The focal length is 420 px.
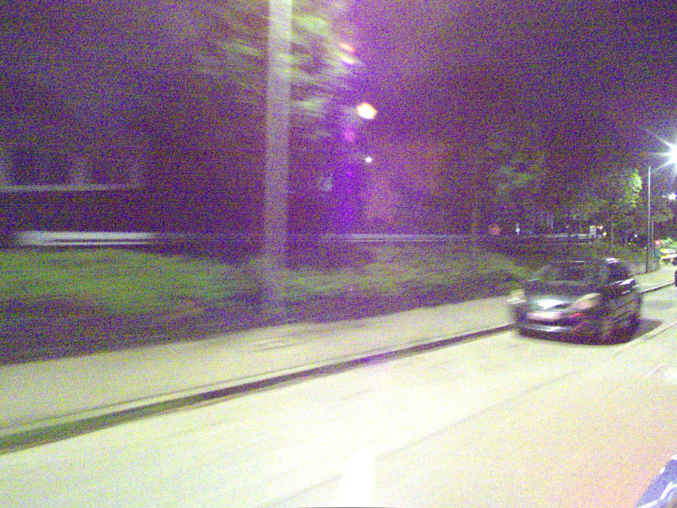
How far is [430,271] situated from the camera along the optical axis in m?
13.5

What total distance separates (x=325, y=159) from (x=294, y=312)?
552 cm

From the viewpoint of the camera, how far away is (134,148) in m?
18.1

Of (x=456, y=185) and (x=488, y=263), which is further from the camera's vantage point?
(x=456, y=185)

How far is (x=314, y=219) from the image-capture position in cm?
2316

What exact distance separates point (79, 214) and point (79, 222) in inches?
12.1

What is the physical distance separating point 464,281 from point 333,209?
41.2ft

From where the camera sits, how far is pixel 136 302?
752 cm

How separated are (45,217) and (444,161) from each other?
15783 mm

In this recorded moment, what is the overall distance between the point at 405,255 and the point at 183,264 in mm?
8123

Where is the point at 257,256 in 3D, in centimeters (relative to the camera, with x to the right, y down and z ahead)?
(-199, 5, 1038)

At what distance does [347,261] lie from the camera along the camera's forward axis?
43.1 ft

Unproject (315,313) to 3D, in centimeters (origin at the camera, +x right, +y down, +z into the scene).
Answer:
(-49, 120, 881)

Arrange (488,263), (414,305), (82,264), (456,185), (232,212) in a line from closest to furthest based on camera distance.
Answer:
1. (82,264)
2. (414,305)
3. (488,263)
4. (456,185)
5. (232,212)

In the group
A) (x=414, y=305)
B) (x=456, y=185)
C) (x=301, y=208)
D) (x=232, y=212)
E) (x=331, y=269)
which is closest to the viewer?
(x=414, y=305)

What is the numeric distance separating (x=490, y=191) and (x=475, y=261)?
264 cm

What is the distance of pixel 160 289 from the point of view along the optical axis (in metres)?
8.10

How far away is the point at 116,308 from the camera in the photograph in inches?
291

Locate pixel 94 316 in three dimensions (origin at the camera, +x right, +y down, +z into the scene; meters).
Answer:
(-4.02, 0.98, 7.04)

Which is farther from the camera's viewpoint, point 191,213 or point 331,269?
point 191,213

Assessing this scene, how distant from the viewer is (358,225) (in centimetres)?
2483

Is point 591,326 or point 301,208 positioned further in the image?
point 301,208

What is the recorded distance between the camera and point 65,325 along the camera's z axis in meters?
6.55
